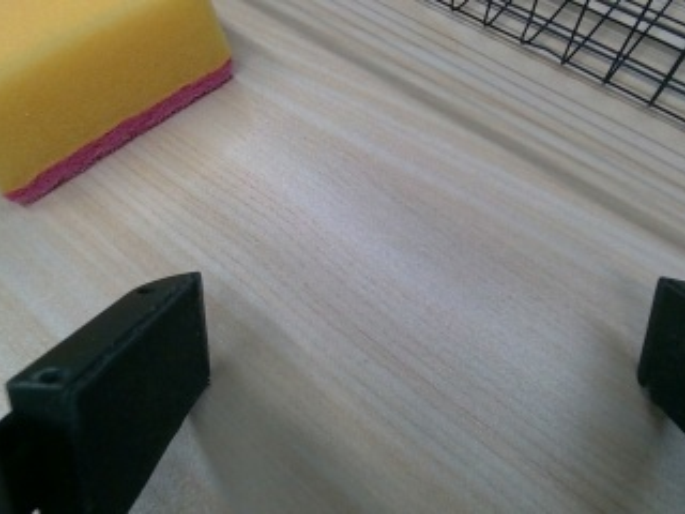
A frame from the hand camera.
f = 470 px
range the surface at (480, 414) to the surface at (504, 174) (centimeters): 6.1
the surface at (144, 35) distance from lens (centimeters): 11.6
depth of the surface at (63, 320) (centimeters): 10.8
